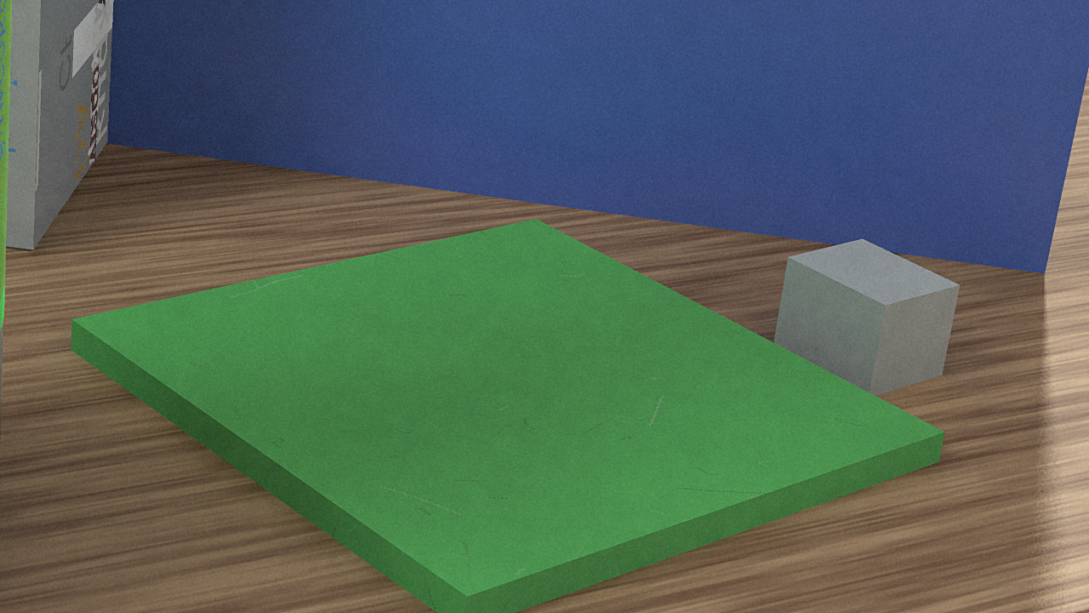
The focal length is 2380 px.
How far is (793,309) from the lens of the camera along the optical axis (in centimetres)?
43.3

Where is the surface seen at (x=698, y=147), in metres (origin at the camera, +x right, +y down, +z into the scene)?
(0.031, -0.032, 0.484)

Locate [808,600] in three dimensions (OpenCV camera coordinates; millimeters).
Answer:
(39, 44, 354)

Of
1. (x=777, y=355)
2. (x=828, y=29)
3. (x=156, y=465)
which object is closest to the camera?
(x=156, y=465)

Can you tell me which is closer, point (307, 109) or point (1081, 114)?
point (307, 109)

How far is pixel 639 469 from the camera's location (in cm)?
37.5

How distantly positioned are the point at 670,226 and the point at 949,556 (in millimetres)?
135

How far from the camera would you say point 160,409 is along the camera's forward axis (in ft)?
1.265

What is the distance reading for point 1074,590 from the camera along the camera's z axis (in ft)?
1.202

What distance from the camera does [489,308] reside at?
426mm

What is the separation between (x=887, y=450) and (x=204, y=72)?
0.571 ft

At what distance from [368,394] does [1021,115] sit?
0.526ft

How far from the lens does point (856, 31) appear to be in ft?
1.549

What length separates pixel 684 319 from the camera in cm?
43.1

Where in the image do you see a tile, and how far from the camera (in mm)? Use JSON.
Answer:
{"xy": [502, 411], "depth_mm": 388}

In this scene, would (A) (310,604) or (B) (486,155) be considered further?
(B) (486,155)

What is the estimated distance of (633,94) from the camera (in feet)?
1.579

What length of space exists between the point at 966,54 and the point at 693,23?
5.4 centimetres
